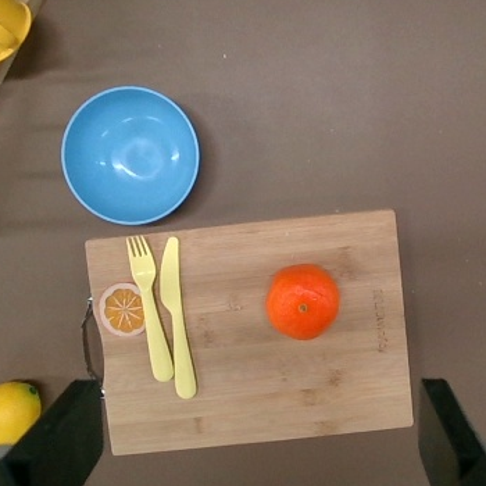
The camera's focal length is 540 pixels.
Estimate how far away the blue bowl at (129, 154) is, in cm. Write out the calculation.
Physical size ≈ 13.6 cm
Opposite edges: (130, 86), (130, 224)
Apparent size = 224 - 86 = 138 px
Distance from the camera = focal length * physical size / apparent size = 540 * 13.6 / 138 = 53.2 cm
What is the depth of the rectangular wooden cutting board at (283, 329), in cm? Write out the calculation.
Physical size ≈ 32.4 cm
Opposite edges: (103, 346), (403, 318)
Apparent size = sqrt((403 - 103)^2 + (346 - 318)^2) = 301 px
Distance from the camera = focal length * physical size / apparent size = 540 * 32.4 / 301 = 58.1 cm
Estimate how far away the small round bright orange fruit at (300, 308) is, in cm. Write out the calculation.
Physical size ≈ 7.3 cm
Opposite edges: (291, 337), (315, 266)
Apparent size = sqrt((315 - 291)^2 + (337 - 266)^2) = 75 px
Distance from the camera = focal length * physical size / apparent size = 540 * 7.3 / 75 = 52.6 cm
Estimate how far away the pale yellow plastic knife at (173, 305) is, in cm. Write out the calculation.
Physical size ≈ 16.6 cm
Opposite edges: (166, 244), (185, 397)
Apparent size = sqrt((185 - 166)^2 + (397 - 244)^2) = 154 px
Distance from the camera = focal length * physical size / apparent size = 540 * 16.6 / 154 = 58.2 cm
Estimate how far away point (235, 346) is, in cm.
57.8
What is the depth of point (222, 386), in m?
0.580
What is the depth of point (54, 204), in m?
0.582
